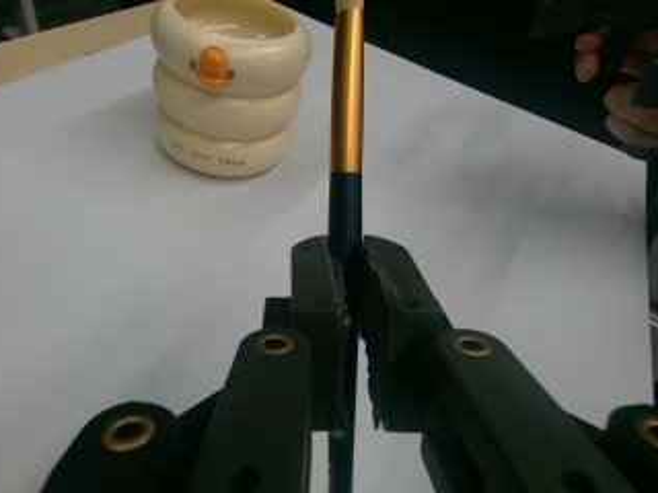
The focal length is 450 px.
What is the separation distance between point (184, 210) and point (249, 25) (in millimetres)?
139

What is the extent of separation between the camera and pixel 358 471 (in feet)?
0.679

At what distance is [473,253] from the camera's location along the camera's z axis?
0.332 meters

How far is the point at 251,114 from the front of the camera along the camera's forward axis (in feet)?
0.925

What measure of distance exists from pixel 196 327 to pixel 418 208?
0.196 meters

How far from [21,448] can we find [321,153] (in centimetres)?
27.9

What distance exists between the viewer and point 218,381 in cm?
21.8

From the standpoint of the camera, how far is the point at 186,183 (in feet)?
1.005

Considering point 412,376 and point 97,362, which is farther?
point 97,362

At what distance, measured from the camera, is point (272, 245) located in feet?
0.944

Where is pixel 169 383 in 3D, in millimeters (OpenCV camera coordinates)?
(-77, 66, 212)

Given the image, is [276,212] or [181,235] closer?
[181,235]

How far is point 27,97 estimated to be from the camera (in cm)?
32.9

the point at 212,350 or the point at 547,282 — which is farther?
the point at 547,282

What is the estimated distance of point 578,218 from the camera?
39.7 centimetres

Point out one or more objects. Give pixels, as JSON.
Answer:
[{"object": "gold band", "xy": [346, 103]}]

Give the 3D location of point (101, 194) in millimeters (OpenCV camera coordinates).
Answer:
(-147, -34, 281)

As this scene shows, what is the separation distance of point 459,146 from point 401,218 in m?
0.138
